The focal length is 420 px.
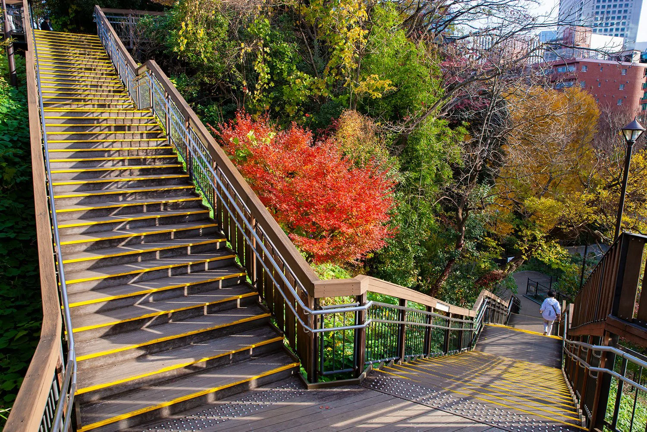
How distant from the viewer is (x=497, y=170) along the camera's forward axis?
17672 millimetres

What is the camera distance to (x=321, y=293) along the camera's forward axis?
404cm

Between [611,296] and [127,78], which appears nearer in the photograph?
[611,296]

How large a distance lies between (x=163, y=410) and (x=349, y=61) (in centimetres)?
1120

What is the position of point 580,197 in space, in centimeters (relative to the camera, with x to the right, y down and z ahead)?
(1051, -75, 1708)

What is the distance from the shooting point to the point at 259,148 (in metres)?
8.20

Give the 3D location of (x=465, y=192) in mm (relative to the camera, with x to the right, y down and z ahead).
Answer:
(4945, -820, 14586)

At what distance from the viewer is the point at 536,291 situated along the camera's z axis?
23.3 metres

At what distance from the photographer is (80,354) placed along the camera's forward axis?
4.01 meters

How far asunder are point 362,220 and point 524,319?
13213 millimetres

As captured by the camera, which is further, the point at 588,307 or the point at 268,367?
the point at 588,307

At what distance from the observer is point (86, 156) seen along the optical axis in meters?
7.03

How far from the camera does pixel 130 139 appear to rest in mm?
7742

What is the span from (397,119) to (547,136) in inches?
220

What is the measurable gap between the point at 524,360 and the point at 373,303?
257 inches

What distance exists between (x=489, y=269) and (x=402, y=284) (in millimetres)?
5394

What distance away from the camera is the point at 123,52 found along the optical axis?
9.98m

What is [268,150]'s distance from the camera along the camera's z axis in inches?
318

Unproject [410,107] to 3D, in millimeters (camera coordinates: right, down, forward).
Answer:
(2968, -3672, 14203)

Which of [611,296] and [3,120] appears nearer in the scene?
[611,296]

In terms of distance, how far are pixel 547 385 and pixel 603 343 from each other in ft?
7.20

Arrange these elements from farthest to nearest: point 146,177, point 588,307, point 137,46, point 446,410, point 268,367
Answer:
point 137,46 > point 146,177 > point 588,307 > point 268,367 > point 446,410

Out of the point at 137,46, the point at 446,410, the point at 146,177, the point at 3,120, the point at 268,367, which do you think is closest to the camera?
the point at 446,410
